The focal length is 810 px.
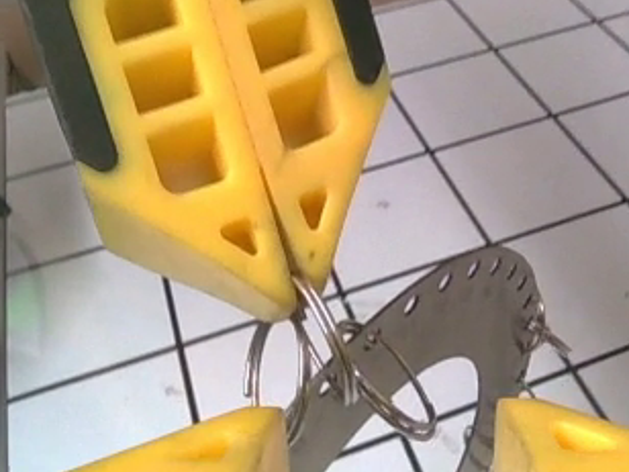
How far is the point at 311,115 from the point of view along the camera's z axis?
13.4cm

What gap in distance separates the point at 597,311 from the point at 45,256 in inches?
13.92

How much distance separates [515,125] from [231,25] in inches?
19.60

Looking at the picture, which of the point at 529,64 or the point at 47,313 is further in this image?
the point at 529,64

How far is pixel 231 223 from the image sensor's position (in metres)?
0.12

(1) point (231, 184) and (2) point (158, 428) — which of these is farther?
(2) point (158, 428)

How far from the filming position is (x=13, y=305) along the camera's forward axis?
0.52 m

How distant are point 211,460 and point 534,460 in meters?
0.03

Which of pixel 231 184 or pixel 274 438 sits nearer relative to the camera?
pixel 274 438

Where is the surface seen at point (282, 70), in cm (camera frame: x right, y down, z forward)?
(-0.5, -2.6, 12.4)

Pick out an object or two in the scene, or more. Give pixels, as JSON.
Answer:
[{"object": "hanging keyring", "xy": [460, 301]}]

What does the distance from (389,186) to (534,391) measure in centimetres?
18.3

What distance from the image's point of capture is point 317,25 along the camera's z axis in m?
0.13

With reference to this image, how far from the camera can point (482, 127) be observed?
59.2 cm

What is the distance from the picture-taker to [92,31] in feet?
0.38

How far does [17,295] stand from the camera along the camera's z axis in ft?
1.74

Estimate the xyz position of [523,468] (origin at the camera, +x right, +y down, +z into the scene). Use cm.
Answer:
(2.0, 2.2, 7.7)

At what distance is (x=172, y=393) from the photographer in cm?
46.5
